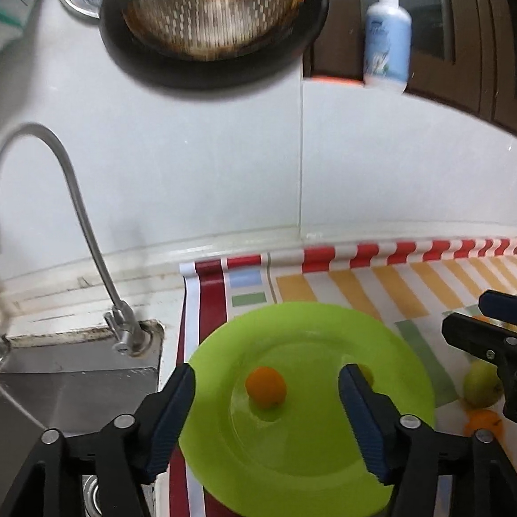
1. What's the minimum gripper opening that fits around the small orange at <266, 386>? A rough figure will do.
I'd estimate 3 cm.
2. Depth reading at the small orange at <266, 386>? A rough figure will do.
21 cm.
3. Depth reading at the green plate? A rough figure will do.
18 cm.
